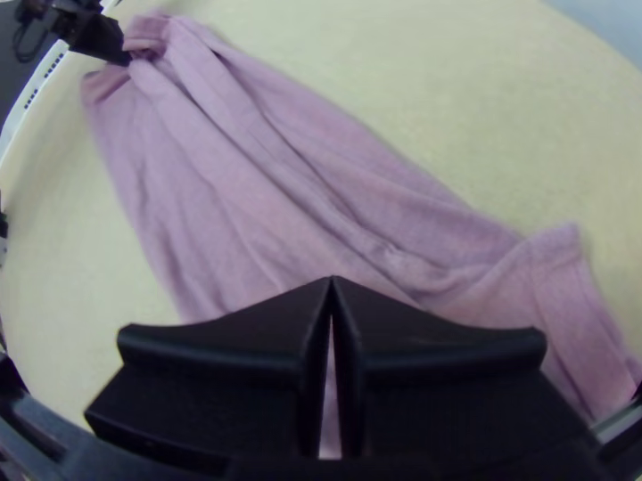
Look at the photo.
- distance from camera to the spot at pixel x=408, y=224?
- 13.3 cm or so.
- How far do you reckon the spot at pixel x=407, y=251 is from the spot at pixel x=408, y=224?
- Just about 1.2 cm.
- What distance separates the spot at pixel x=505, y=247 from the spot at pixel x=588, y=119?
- About 11.5 cm apart.
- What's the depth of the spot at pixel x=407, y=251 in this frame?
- I'd estimate 12.9 cm.
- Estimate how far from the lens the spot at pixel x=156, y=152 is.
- Its depth is about 19.5 cm.
